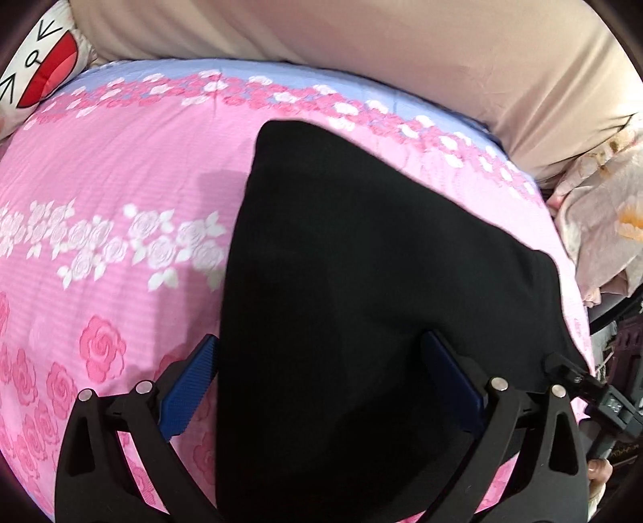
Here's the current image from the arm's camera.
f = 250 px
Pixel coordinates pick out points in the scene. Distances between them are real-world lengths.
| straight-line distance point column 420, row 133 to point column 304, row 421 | 41.9cm |
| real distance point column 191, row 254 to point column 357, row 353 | 11.8cm |
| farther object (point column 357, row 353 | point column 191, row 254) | point column 191, row 254 |
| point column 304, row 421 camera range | 9.3cm |
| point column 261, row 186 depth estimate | 14.0cm |
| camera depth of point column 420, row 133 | 34.7cm |
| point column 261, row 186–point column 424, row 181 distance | 21.8cm |
